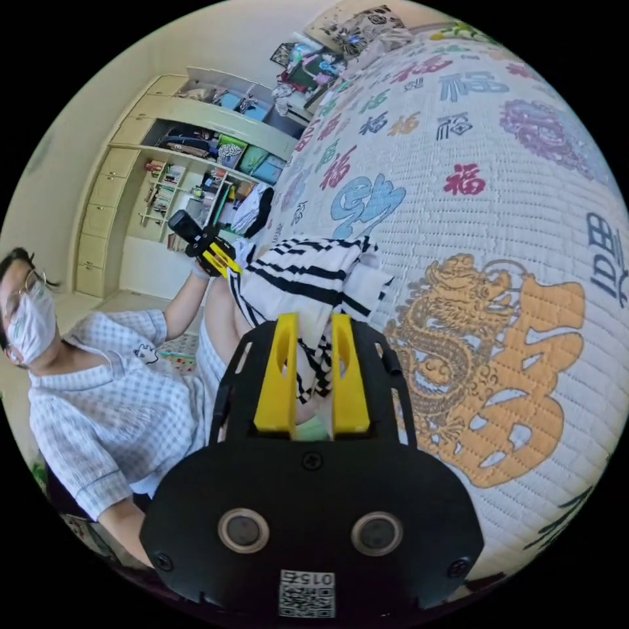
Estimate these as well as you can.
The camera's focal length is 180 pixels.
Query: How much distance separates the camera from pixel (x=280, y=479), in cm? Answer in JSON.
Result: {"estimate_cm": 4}
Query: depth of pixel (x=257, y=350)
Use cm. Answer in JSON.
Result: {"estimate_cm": 9}
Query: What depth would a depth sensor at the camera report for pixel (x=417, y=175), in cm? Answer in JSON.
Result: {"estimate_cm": 14}
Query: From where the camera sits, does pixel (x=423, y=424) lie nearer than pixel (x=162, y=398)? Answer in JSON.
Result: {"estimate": true}
